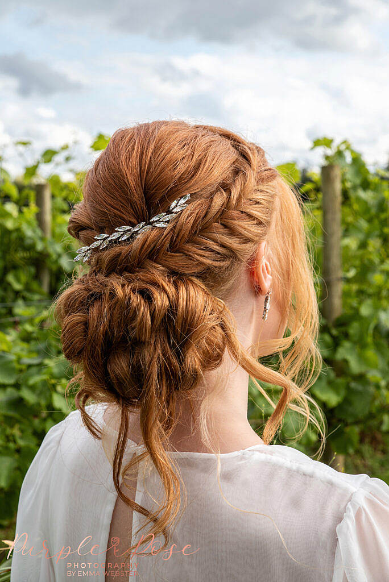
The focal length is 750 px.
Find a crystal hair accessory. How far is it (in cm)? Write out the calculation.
Location: (133, 229)
Opposite edges: (74, 259), (187, 204)
Span in the image = √((187 - 74)² + (259 - 204)²) = 126 px
Actual span ≈ 11.0 cm
Distance = focal length · actual span / span in the image = 750 · 11.0 / 126 = 65.5 cm
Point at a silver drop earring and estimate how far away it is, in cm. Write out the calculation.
Location: (267, 305)
Opposite edges: (264, 320), (270, 287)
Span in the image = √((270 - 264)² + (320 - 287)²) = 34 px
Actual span ≈ 3.2 cm
Distance = focal length · actual span / span in the image = 750 · 3.2 / 34 = 70.6 cm
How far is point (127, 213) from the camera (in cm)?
66.2
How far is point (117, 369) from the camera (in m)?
0.63
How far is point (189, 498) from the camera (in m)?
0.63
